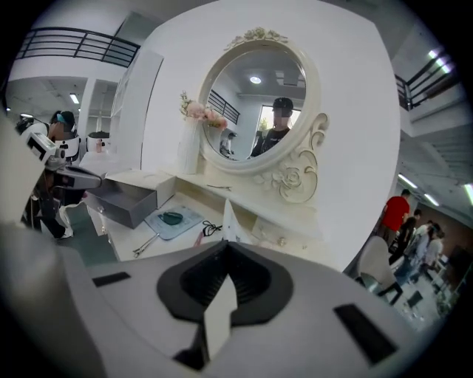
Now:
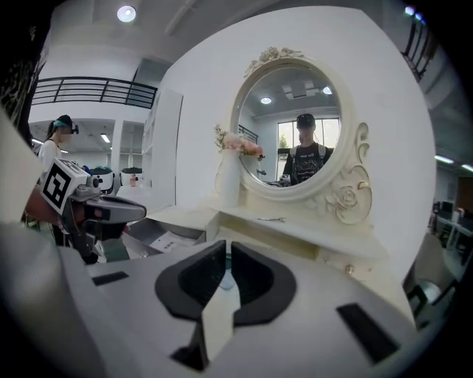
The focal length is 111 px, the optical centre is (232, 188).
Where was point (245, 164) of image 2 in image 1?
[208, 135]
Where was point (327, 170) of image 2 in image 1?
[277, 150]
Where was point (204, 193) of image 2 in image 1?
[167, 160]
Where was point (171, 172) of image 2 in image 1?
[138, 138]
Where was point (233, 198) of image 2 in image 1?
[189, 165]
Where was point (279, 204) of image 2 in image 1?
[231, 176]
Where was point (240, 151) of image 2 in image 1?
[203, 121]
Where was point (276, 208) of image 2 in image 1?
[228, 179]
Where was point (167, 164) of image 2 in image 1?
[135, 129]
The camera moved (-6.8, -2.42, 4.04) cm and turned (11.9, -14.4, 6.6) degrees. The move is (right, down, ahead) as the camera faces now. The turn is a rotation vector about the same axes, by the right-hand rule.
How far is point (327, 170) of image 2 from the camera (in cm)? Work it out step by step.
Same point in image 1: (277, 150)
Lens distortion: too large to triangulate
Depth by eye ≈ 27.3 cm
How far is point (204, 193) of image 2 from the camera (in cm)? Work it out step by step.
Same point in image 1: (167, 160)
Lens distortion: too large to triangulate
Depth by eye ≈ 72.2 cm
